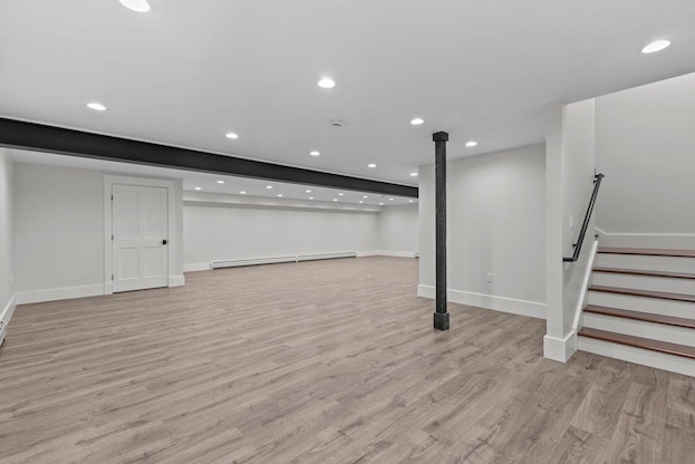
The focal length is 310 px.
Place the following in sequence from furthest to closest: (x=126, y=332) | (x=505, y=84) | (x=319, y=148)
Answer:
(x=319, y=148) → (x=126, y=332) → (x=505, y=84)

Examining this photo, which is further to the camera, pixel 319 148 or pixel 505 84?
pixel 319 148

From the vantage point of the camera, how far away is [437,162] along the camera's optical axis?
4.15 metres

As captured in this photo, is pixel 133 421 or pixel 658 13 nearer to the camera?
pixel 658 13

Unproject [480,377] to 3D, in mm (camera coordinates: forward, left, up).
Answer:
(2698, -1164, -1275)

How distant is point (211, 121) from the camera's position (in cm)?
367

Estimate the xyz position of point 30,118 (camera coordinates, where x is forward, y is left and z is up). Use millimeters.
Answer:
(3564, 3608, 1291)

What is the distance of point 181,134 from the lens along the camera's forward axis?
4.18 metres

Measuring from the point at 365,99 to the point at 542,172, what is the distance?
3054 mm

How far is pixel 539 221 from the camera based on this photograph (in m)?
4.52

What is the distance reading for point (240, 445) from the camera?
1.86 metres

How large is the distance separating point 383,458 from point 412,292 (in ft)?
15.3

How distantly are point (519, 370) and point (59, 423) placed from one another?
3.60 meters

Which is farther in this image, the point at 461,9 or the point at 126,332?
the point at 126,332

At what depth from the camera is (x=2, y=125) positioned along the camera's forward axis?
3531 millimetres

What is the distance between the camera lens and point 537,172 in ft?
14.9

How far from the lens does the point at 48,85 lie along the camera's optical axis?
2.76 m

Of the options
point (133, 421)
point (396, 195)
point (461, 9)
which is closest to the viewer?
point (461, 9)

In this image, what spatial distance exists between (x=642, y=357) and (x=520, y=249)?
6.71 feet

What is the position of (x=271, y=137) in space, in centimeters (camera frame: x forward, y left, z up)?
(431, 105, 131)

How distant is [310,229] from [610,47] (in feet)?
37.4

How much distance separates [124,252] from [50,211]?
138 centimetres

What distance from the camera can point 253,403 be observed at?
232cm
